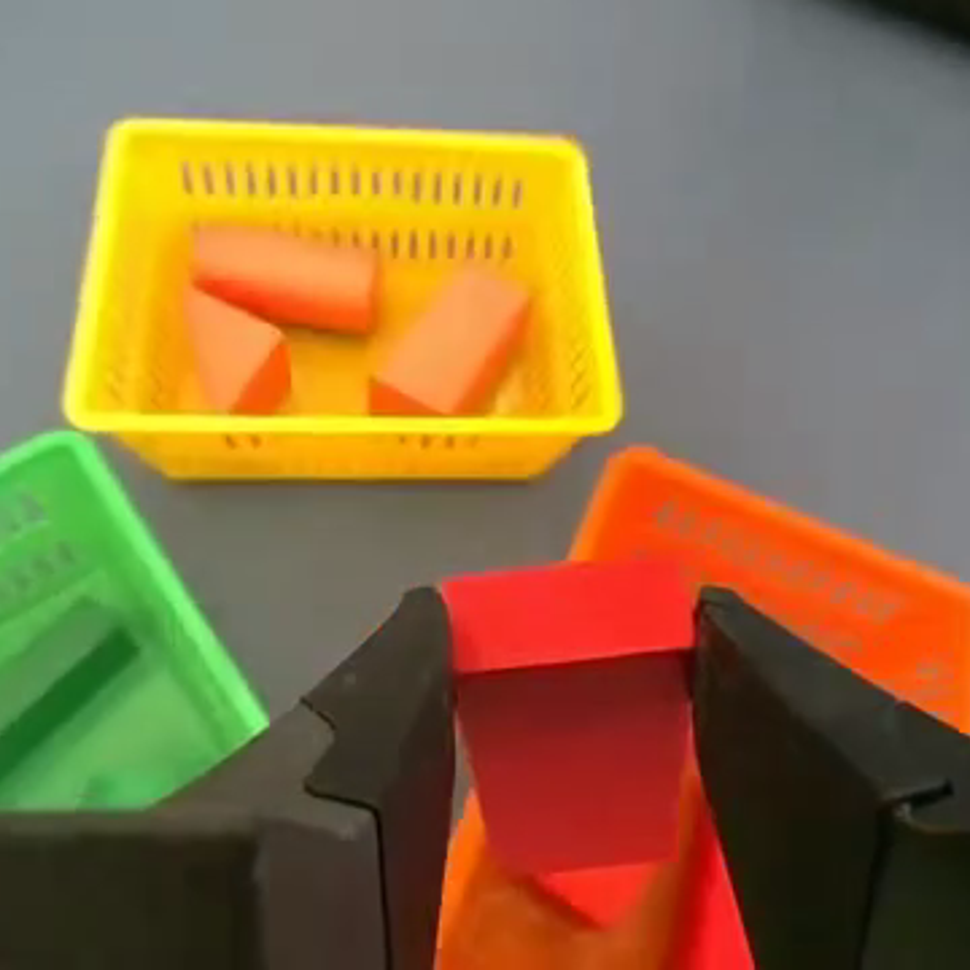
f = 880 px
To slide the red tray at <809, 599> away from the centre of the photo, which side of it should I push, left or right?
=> left
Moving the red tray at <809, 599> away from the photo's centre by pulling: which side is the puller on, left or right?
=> right
